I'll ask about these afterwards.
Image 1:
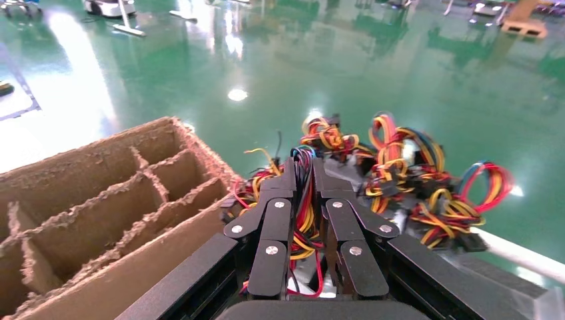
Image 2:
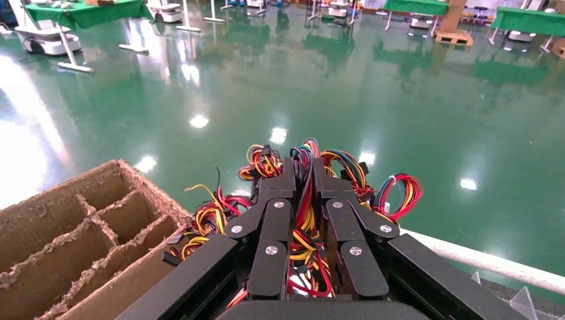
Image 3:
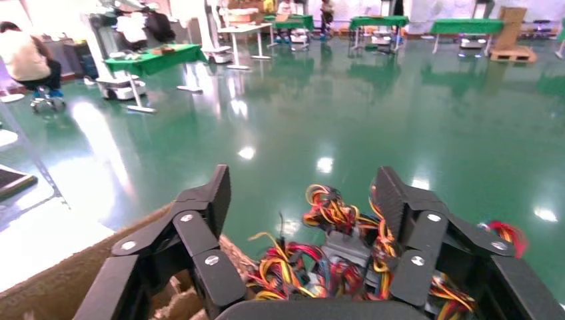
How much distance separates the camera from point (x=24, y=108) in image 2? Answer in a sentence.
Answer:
The z-distance from the camera to point (x=24, y=108) in image 2 is 2.89 metres.
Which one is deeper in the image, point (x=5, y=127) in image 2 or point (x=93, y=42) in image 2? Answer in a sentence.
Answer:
Looking at point (x=93, y=42) in image 2 and point (x=5, y=127) in image 2, the one further back is point (x=93, y=42) in image 2.
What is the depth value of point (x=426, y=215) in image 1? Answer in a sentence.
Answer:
The distance between the camera and point (x=426, y=215) in image 1 comes out to 0.35 metres.
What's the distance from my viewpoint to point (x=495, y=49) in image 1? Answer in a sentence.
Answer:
The camera sees point (x=495, y=49) in image 1 at a depth of 4.66 metres.
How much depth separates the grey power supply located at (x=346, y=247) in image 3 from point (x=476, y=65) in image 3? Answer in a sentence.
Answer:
Subtracting the depth of the grey power supply located at (x=346, y=247) in image 3 from that of point (x=476, y=65) in image 3 gives 5.05 metres.
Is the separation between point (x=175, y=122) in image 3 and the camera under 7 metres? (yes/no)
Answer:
Yes.
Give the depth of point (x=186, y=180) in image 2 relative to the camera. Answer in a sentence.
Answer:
The depth at point (x=186, y=180) in image 2 is 2.16 metres.
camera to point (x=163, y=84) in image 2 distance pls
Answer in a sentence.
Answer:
Point (x=163, y=84) in image 2 lies at roughly 3.45 metres from the camera.
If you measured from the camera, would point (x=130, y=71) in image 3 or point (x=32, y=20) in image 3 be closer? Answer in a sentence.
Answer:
Looking at point (x=130, y=71) in image 3 and point (x=32, y=20) in image 3, what sits nearer the lens is point (x=130, y=71) in image 3.
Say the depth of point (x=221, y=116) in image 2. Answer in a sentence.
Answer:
From where the picture was taken, point (x=221, y=116) in image 2 is about 2.92 metres away.
